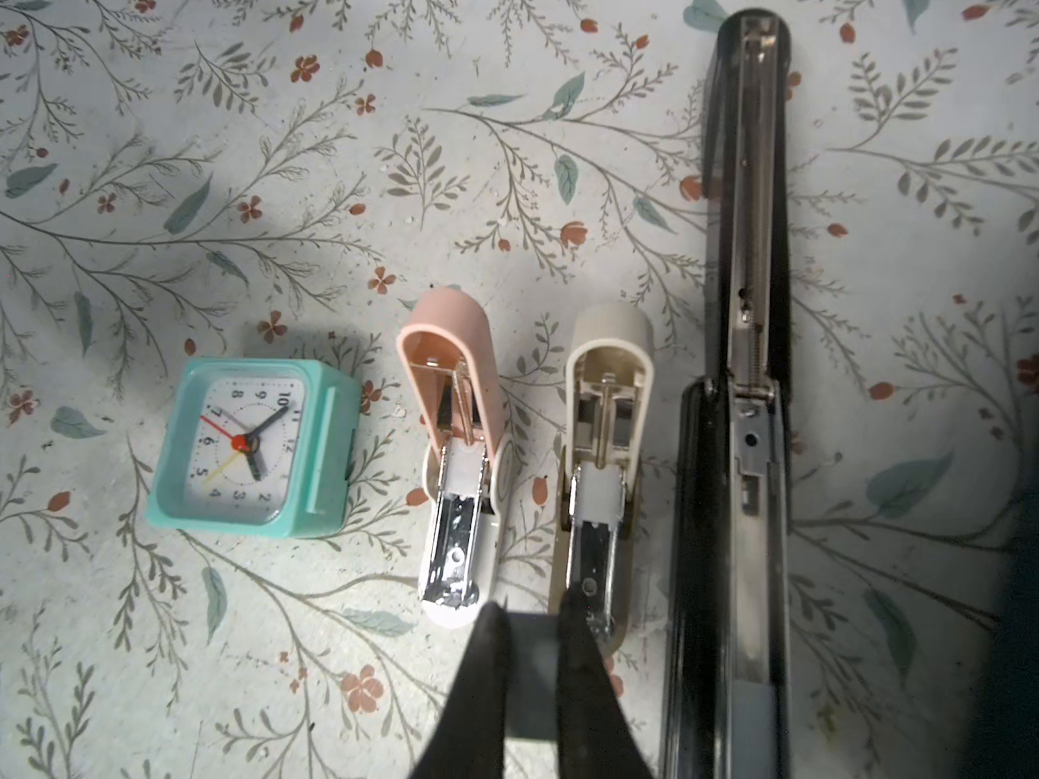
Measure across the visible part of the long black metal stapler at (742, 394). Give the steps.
Physical span ≈ 3.5 cm
Edges: (684, 394), (789, 394)
Span in the image = 789 − 684 = 105 px
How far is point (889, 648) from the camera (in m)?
0.141
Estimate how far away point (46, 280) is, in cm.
22.6
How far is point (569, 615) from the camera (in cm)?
8.7
